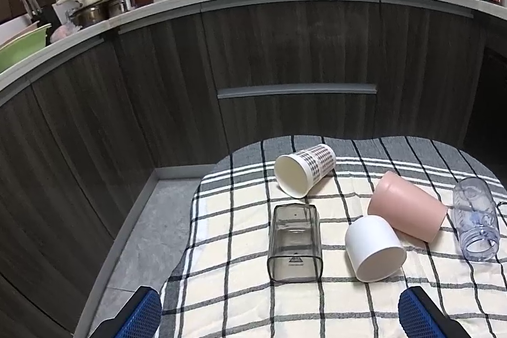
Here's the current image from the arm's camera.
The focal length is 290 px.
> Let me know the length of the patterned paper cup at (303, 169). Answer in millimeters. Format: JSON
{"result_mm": 106}
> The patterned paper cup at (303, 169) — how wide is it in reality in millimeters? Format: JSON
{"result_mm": 63}
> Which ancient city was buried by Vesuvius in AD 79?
Pompeii was buried when Vesuvius erupted.
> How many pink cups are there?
Just one
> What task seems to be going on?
The gripper seems to be about to pick up or tidy the cups lying on the cloth.
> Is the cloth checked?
Yes, it is
